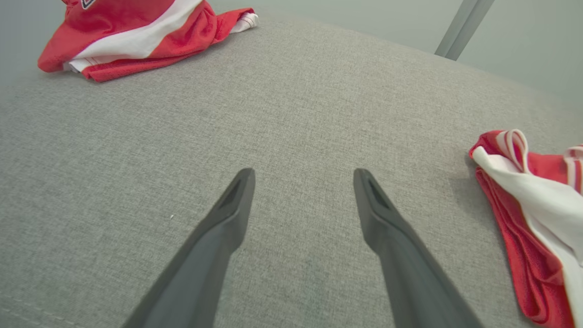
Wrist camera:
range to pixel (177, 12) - 8.9 in
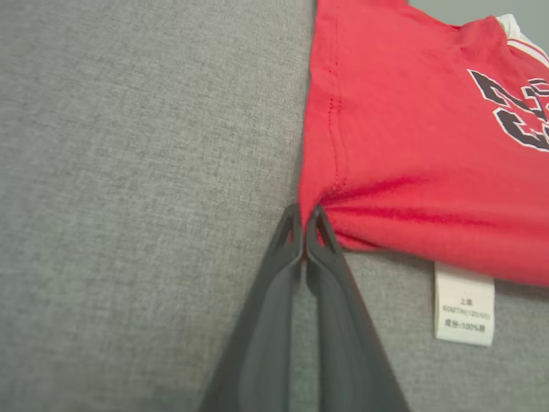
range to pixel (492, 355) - 4.1 in
